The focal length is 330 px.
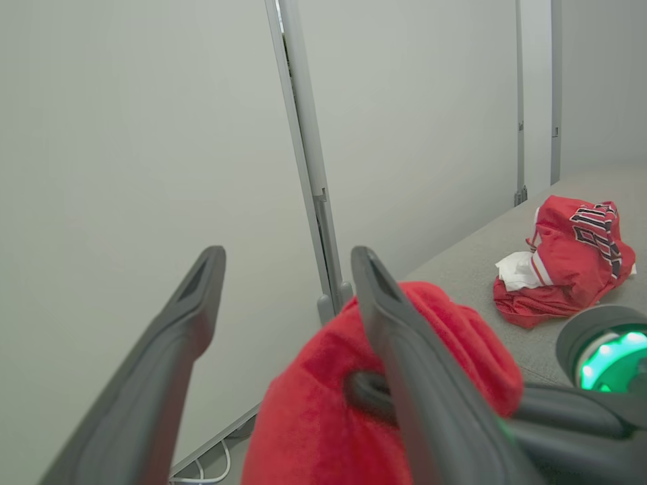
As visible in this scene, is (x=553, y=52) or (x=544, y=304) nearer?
(x=544, y=304)

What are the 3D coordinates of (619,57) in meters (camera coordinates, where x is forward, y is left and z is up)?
(1.020, -0.915, 0.573)

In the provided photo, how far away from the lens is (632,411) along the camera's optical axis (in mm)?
82

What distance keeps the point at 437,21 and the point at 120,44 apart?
86.3cm

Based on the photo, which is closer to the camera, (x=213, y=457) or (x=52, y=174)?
(x=52, y=174)

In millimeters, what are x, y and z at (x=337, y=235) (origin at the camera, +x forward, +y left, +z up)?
(857, -36, 19)

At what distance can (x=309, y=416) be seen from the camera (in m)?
0.079

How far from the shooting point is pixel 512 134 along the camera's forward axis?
135.8 cm

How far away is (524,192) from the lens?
1.443 meters

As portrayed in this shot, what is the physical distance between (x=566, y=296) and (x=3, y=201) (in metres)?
0.767

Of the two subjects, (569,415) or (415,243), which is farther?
(415,243)

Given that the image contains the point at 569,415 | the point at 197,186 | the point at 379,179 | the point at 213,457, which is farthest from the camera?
the point at 379,179

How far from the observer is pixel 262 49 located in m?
0.633

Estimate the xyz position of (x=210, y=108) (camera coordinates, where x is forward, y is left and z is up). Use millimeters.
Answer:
(589, 208, 249)

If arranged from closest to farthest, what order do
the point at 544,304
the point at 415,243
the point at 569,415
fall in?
the point at 569,415 < the point at 544,304 < the point at 415,243

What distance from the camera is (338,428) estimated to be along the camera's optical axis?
3.18 inches

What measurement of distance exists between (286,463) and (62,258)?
0.568 metres

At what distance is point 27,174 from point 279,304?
1.734ft

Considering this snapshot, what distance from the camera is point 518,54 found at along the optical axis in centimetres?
124.9

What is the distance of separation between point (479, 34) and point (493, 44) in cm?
9.7

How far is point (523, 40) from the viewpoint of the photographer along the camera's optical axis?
121.9cm

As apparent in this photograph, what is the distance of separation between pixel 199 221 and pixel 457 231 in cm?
94.8

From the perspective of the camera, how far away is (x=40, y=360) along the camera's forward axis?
47.9 cm
